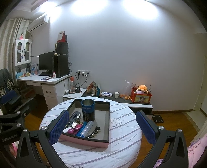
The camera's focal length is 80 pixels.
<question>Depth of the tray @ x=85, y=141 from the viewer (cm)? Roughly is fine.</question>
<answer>Estimated at 26 centimetres.</answer>
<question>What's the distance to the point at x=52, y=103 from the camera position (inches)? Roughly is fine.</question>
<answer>Somewhere near 44 inches.</answer>
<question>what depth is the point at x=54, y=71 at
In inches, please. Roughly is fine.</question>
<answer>I'd say 43 inches.</answer>
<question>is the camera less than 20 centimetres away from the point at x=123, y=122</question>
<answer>no</answer>
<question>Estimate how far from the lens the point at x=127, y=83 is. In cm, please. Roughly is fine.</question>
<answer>Estimated at 137 centimetres.</answer>
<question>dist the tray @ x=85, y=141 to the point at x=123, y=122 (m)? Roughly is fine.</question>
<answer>Just about 0.25 metres.</answer>
